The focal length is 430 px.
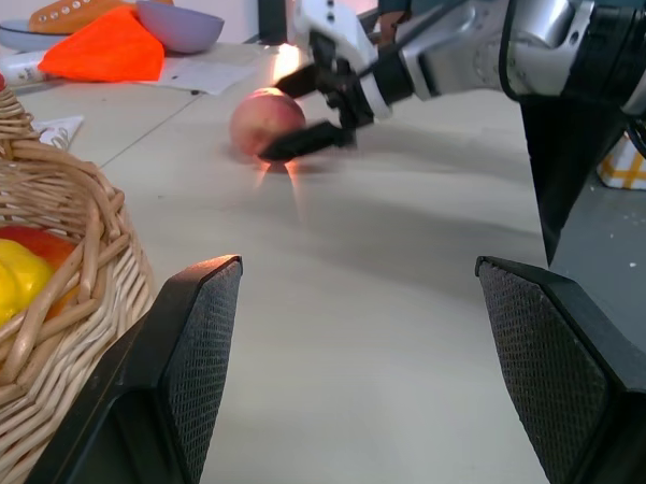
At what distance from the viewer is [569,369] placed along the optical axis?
67 millimetres

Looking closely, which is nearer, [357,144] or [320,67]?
[320,67]

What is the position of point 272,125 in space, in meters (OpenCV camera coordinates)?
(-0.044, -0.101, 0.368)

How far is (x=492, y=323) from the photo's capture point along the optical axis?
98 millimetres

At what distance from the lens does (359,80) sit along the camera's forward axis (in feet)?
1.097

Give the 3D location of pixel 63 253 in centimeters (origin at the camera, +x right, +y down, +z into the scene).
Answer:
(-13.2, 0.6, 21.4)

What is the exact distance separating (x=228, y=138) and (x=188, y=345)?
1.293ft

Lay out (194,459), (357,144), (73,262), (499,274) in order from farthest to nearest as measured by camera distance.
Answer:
(357,144) > (73,262) > (499,274) > (194,459)

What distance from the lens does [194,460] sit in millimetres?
69

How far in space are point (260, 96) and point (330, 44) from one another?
0.254 feet

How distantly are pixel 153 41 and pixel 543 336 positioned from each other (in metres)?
0.708

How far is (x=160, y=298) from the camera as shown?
74 millimetres

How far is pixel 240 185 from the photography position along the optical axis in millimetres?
364

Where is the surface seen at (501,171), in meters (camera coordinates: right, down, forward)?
(0.164, -0.065, 0.392)

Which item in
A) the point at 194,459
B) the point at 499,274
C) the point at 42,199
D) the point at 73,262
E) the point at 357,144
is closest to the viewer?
the point at 194,459

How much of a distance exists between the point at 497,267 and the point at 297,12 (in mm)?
279

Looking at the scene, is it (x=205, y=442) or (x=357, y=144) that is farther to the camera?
(x=357, y=144)

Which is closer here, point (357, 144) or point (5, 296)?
point (5, 296)

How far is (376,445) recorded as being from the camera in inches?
7.41

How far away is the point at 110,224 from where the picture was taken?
166mm

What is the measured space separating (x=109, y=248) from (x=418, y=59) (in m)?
0.262

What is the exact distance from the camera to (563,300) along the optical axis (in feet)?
0.238

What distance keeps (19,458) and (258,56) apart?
0.679 meters
